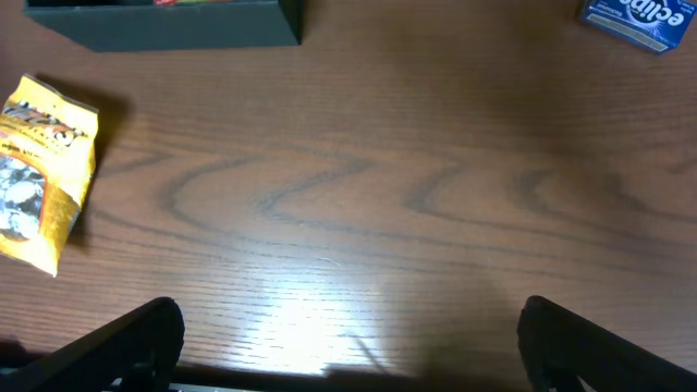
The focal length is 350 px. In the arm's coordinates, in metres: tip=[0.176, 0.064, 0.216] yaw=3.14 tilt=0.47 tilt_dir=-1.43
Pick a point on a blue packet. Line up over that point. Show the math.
Blue packet: pixel (649, 22)
Going straight down, the gripper lands at: (365, 242)
Gap right in the image ≈ 0.230 m
Gap up in the image ≈ 0.182 m
Image right, in the arm's axes = (cos(yaw), sin(yaw)) = (cos(3.14), sin(3.14)) = (-1.000, 0.002)
Image up, in the arm's axes = (-sin(yaw), cos(yaw)) = (-0.002, -1.000)
Move = gap right × image right + gap up × image up = 0.230 × (-1.000, 0.002) + 0.182 × (-0.002, -1.000) = (-0.230, -0.182) m
Target = tip + move = (0.176, 0.064) + (-0.230, -0.182) = (-0.054, -0.118) m
Distance to move = √((-0.230)² + (-0.182)²) = 0.293 m
Lined up to begin with (within 0.02 m)? 0.293 ≥ 0.02, so no
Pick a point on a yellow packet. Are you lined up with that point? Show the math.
Yellow packet: pixel (47, 121)
Going straight down, the gripper lands at: (365, 242)
Gap right in the image ≈ -0.281 m
Gap up in the image ≈ 0.107 m
Image right, in the arm's axes = (cos(yaw), sin(yaw)) = (cos(3.14), sin(3.14)) = (-1.000, 0.002)
Image up, in the arm's axes = (-sin(yaw), cos(yaw)) = (-0.002, -1.000)
Move = gap right × image right + gap up × image up = -0.281 × (-1.000, 0.002) + 0.107 × (-0.002, -1.000) = (0.281, -0.108) m
Target = tip + move = (0.176, 0.064) + (0.281, -0.108) = (0.457, -0.044) m
Distance to move = √(0.281² + (-0.108)²) = 0.301 m
Lined up (within 0.02 m)? 0.301 ≥ 0.02, so no
